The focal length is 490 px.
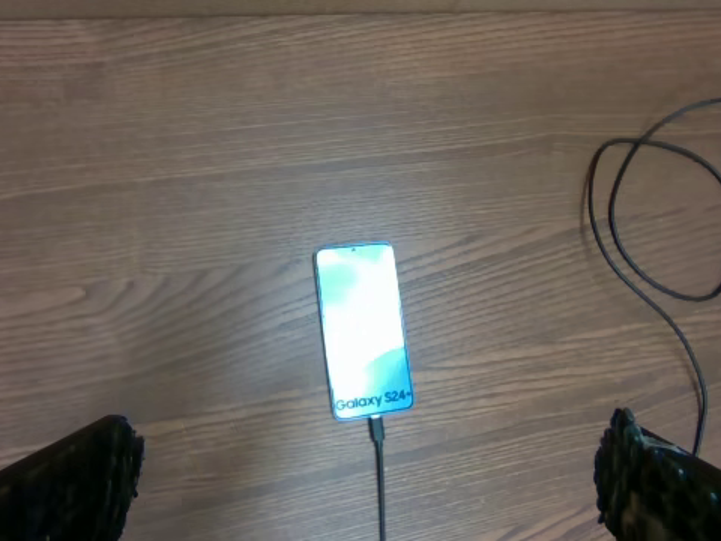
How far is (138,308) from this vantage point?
1.409 feet

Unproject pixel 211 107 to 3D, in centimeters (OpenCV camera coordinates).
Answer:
(-14.4, -15.7, 47.4)

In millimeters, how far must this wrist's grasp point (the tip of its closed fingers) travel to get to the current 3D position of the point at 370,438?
369

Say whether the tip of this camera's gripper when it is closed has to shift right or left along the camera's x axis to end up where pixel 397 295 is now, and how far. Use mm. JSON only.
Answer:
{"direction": "right", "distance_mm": 33}

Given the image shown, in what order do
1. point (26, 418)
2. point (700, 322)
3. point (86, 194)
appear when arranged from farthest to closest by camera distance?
point (700, 322)
point (86, 194)
point (26, 418)

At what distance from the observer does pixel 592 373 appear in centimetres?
49.7

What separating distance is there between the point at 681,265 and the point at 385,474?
0.404 m

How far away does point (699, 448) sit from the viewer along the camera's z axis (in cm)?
50.2

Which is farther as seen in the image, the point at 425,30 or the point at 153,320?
the point at 425,30

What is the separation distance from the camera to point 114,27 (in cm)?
47.1

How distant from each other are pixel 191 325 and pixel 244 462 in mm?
127

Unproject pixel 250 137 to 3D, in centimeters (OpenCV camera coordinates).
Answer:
(-10.6, -12.8, 47.5)

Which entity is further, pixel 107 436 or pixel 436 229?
pixel 436 229

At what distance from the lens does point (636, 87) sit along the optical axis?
22.58 inches

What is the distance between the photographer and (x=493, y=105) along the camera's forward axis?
20.95 inches

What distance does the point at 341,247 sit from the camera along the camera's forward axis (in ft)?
1.522

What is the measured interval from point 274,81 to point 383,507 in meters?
0.419

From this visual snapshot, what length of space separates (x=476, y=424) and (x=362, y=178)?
0.265m

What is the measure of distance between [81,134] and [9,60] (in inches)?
3.65

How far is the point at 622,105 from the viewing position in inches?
22.23

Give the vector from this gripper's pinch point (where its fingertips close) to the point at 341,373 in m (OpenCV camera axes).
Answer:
(-0.019, 0.059, 0.348)

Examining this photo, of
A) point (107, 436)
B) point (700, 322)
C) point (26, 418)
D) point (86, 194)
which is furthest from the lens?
point (700, 322)

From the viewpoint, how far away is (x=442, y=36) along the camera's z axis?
0.536 m

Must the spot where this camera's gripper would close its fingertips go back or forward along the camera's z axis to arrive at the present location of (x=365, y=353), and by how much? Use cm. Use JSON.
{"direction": "forward", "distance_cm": 35.5}

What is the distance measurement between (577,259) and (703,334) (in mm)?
172

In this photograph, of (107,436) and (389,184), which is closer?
(107,436)

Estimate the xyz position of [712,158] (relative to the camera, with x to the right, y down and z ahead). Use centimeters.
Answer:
(42.9, -13.6, 57.6)
